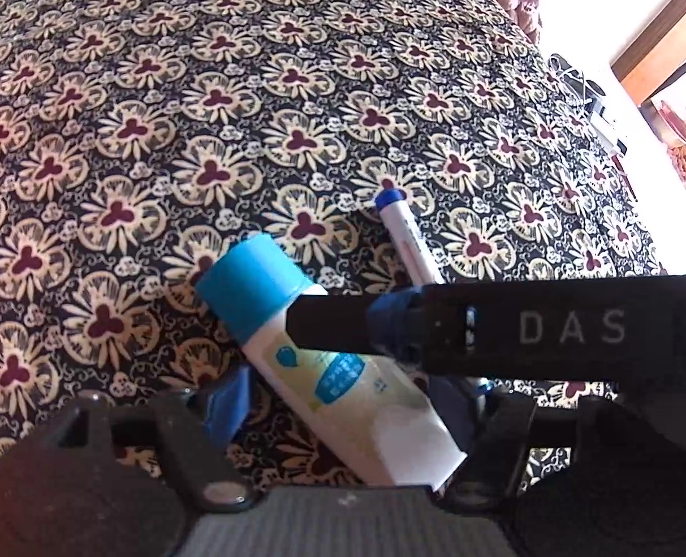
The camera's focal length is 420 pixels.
blue cap position in the image - (391,198)
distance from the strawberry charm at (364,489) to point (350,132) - No strawberry charm in view
pixel of the flowered cloth - (224,89)
